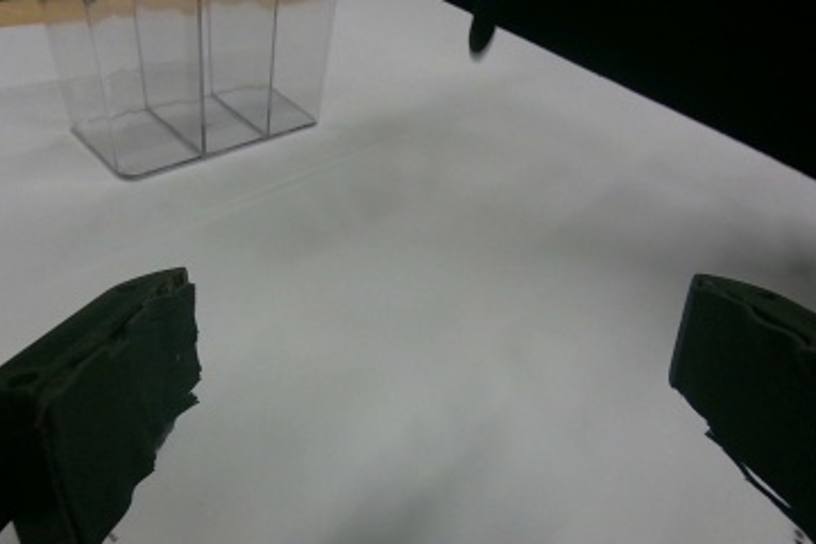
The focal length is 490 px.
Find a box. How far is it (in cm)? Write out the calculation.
Location: (189, 91)
Edges: (62, 89), (323, 89)
Size in the image = 323 - 62 = 261 px
Physical size ~ 13.3 cm
Depth = focal length * physical size / size in the image = 490 * 13.3 / 261 = 25.0 cm
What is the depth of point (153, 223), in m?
0.220
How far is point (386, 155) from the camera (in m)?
0.305
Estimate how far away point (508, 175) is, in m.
0.320
